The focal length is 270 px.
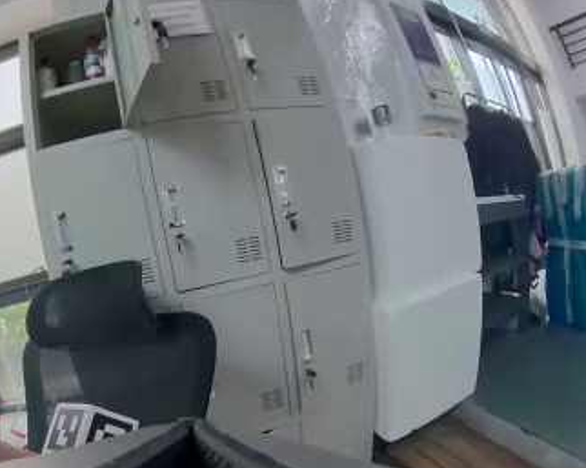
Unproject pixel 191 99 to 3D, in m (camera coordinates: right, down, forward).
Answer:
(-0.251, -0.382, 0.711)

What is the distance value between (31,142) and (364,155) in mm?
969

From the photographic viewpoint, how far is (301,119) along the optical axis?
33.34 inches

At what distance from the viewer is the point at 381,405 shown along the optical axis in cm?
90.1

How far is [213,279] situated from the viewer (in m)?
0.691

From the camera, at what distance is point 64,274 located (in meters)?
0.515

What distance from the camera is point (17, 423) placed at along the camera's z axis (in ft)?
2.195

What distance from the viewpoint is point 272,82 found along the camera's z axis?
2.695ft

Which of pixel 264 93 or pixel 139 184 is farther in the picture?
pixel 264 93

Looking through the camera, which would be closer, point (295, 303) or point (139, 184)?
point (139, 184)

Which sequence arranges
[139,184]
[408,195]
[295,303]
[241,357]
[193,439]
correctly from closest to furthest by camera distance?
[193,439] < [139,184] < [241,357] < [295,303] < [408,195]

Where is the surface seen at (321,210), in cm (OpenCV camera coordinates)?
(8.2, -6.8, 84.5)

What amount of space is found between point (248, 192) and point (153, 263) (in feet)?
1.038

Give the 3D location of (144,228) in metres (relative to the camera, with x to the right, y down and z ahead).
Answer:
(-0.362, -0.024, 0.624)

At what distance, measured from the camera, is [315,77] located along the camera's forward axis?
0.892 m

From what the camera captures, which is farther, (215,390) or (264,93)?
(264,93)

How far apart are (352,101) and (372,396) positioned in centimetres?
99.1

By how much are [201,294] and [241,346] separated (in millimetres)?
189

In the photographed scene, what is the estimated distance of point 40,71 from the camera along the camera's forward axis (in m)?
0.579

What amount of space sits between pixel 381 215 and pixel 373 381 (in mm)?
549

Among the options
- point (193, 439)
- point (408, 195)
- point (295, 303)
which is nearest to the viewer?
point (193, 439)

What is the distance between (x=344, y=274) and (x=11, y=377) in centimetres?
182.7

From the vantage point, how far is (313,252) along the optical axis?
2.702ft
